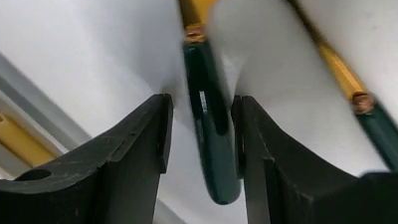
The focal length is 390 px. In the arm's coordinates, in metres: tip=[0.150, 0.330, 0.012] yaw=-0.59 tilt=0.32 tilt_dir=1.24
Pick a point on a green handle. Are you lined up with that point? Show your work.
Green handle: pixel (210, 117)
Where the gripper would land: (201, 104)
Error right in the picture ≈ 0.004 m
Error up in the picture ≈ -0.001 m
Picture right, in the arm's axes = (cos(yaw), sin(yaw)) = (cos(-0.59), sin(-0.59)) = (0.831, -0.556)
Picture up, in the arm's axes = (-sin(yaw), cos(yaw)) = (0.556, 0.831)
Move = error right × picture right + error up × picture up = 0.004 × (0.831, -0.556) + (-0.001) × (0.556, 0.831) = (0.003, -0.003) m
Target = tip + move = (0.150, 0.330) + (0.003, -0.003) = (0.153, 0.327) m
Length of the move = √(0.003² + (-0.003)²) = 0.004 m
Lined up (within 0.02 m)? 0.004 < 0.02, so yes
